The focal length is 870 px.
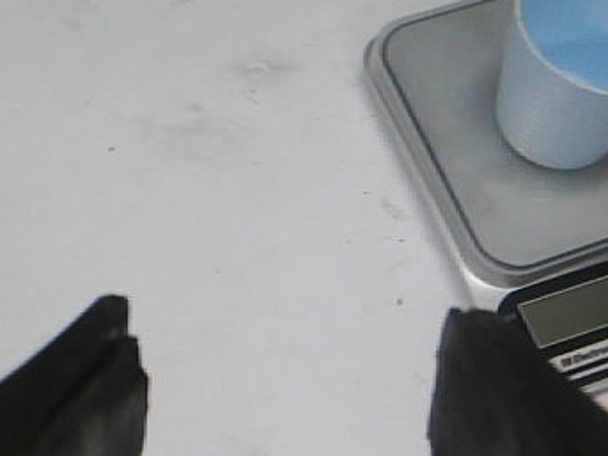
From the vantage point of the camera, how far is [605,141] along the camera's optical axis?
1.212ft

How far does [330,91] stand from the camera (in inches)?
18.15

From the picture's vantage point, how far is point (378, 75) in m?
0.43

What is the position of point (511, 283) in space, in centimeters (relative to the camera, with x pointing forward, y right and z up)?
(39.1, 9.2, -2.4)

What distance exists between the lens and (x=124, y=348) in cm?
11.2

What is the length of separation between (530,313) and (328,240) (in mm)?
100

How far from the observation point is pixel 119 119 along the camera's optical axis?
449mm

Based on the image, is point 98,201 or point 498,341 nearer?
point 498,341

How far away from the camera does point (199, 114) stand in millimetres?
453

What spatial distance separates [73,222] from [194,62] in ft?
0.36

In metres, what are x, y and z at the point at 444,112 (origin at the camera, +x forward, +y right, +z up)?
(0.413, 0.067, 0.055)

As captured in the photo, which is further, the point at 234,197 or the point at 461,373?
the point at 234,197

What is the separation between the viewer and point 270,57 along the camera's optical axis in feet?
1.54

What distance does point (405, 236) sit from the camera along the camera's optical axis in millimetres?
428

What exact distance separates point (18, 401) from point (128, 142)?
1.193 ft

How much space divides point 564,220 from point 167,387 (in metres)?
0.19

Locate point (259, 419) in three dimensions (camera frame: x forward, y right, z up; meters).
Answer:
(0.389, -0.019, -0.084)

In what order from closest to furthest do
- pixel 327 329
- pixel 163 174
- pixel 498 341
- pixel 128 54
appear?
pixel 498 341, pixel 327 329, pixel 163 174, pixel 128 54

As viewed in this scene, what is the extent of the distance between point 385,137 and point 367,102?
2.3 centimetres

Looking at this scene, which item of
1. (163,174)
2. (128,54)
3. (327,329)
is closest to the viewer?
(327,329)

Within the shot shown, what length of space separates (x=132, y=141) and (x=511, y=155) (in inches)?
7.47

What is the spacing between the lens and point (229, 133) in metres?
0.45
